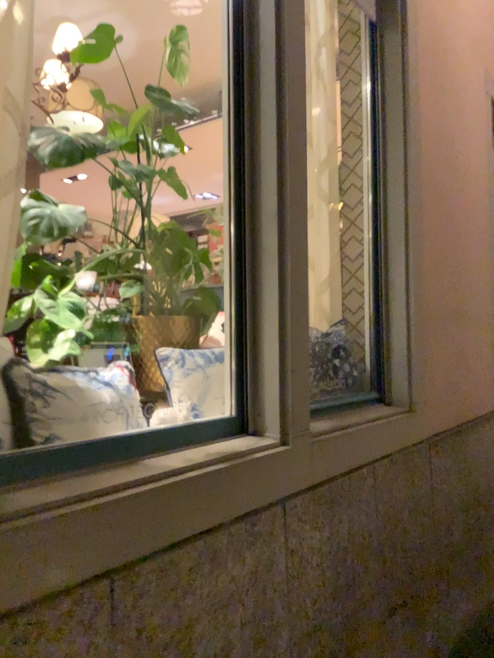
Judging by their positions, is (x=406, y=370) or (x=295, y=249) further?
(x=406, y=370)

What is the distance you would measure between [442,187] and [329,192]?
2.17 ft

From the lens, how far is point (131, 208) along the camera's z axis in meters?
2.00

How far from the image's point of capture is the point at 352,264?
8.98ft

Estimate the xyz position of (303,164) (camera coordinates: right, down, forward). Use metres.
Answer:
(0.18, -0.48, 1.69)

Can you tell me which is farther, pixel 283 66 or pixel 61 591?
pixel 283 66

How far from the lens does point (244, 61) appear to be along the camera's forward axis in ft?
5.71

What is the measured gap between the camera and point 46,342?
5.29ft

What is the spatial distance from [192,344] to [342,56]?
1.73 m

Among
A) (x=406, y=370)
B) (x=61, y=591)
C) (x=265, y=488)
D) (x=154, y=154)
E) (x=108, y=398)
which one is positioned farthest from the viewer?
(x=406, y=370)

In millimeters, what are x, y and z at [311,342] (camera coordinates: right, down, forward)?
(274, 84, 2305)

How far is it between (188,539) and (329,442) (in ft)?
2.31

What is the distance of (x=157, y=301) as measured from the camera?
2.05 metres

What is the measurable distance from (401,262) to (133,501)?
1781 mm

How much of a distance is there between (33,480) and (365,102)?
228 cm

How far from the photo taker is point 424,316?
2650mm

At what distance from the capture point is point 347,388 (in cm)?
239

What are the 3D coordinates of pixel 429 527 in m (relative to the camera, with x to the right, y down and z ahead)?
(0.84, 0.93, 2.50)

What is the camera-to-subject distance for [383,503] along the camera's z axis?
2.11m

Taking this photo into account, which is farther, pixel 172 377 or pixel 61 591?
pixel 172 377

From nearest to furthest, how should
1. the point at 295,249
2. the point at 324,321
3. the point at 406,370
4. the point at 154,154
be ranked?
1. the point at 295,249
2. the point at 154,154
3. the point at 406,370
4. the point at 324,321

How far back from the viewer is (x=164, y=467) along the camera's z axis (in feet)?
4.22

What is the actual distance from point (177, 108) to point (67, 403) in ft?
3.04
